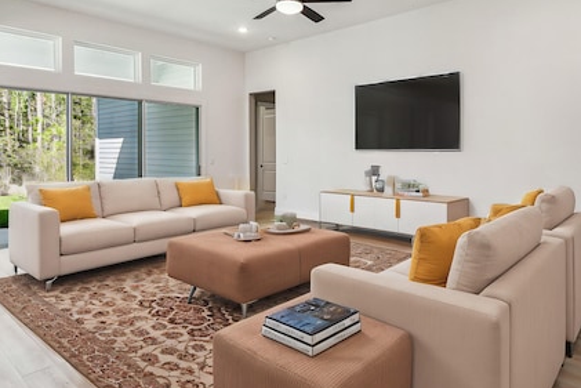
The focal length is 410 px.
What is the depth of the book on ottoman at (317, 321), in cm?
141.3
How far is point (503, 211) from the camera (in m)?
2.405
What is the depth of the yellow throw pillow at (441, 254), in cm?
167.9
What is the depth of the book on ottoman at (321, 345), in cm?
136.1
